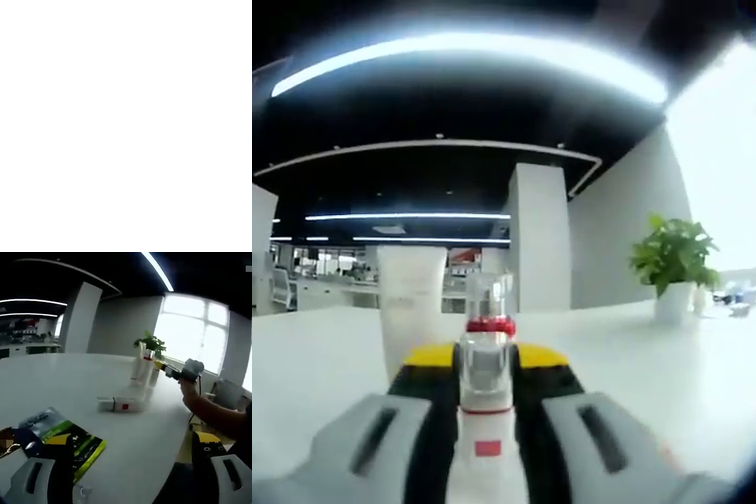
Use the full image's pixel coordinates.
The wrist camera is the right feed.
Q: Guess how far the potted plant at x=668, y=269 is from the lens.
1. 0.5 m
2. 1.1 m
3. 0.3 m
4. 0.1 m
A: 1. 0.5 m
Q: How long would a straight line from the potted plant at x=668, y=269 to the spot at pixel x=344, y=261 be?
1. 1.4 m
2. 5.2 m
3. 0.8 m
4. 2.7 m
A: 2. 5.2 m
Q: What's the depth of the spot at pixel x=604, y=164 in this frame?
1. 4.9 m
2. 2.9 m
3. 8.2 m
A: 2. 2.9 m
Q: which is nearer, the spot at pixel x=390, y=85 or the red collar at x=490, y=327
1. the spot at pixel x=390, y=85
2. the red collar at x=490, y=327
A: 2. the red collar at x=490, y=327
Q: Which is more close to camera, the white tube at x=410, y=315 or the spot at pixel x=401, y=191?
1. the white tube at x=410, y=315
2. the spot at pixel x=401, y=191
A: 1. the white tube at x=410, y=315
Q: Taking the spot at pixel x=438, y=139 as the reference, how far behind it is the spot at pixel x=344, y=261 in depth?
1. 1.4 m
2. 0.3 m
3. 0.6 m
A: 1. 1.4 m
Q: Give the depth of the spot at pixel x=325, y=238 relative to the camera.
1. 4.0 m
2. 2.1 m
3. 1.0 m
4. 7.8 m
A: 1. 4.0 m
Q: I'd like to know the distance between the spot at pixel x=390, y=85 and the spot at pixel x=438, y=139.
1. 0.3 m
2. 0.5 m
3. 1.0 m
4. 0.1 m
A: 3. 1.0 m
